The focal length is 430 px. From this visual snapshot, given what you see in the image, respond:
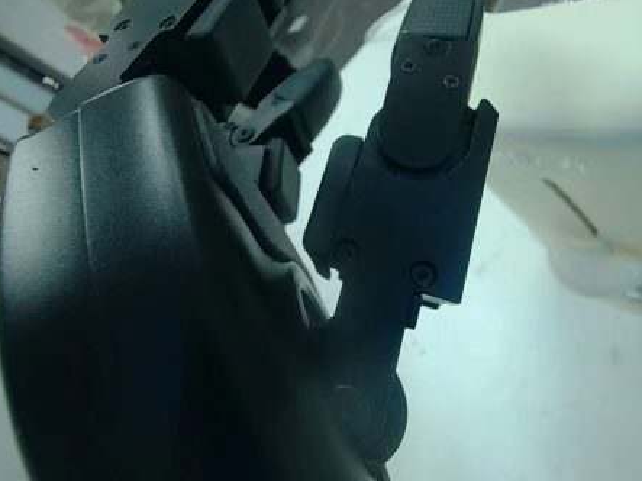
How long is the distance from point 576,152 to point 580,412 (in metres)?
0.154

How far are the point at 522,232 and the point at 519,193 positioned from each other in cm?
11.3

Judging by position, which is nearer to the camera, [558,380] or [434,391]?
[558,380]

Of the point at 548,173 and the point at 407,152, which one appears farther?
the point at 548,173

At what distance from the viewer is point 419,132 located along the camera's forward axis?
0.079 m

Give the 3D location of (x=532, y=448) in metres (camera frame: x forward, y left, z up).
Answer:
(0.224, -0.105, -0.103)

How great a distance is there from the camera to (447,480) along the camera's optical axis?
24.8cm

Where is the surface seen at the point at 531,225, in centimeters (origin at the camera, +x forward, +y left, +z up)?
(19.7, -9.7, 0.7)

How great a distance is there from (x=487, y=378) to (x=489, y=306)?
0.135ft

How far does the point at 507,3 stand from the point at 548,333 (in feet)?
0.563

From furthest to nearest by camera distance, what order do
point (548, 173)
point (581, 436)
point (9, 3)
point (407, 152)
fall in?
point (9, 3)
point (581, 436)
point (548, 173)
point (407, 152)

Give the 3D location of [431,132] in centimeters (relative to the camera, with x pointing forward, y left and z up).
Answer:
(7.8, -2.1, 2.0)

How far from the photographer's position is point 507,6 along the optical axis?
5.95 inches

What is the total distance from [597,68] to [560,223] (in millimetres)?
75

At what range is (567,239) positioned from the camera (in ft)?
0.591

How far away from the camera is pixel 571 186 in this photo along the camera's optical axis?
0.448ft

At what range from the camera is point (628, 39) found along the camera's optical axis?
10.9 centimetres

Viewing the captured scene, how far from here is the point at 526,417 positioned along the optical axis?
0.231 metres

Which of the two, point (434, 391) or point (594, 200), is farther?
point (434, 391)

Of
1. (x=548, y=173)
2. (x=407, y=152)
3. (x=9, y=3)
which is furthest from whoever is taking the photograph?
(x=9, y=3)

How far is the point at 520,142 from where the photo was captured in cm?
12.9

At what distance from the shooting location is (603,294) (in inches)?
6.49

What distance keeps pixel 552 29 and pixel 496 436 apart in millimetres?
203
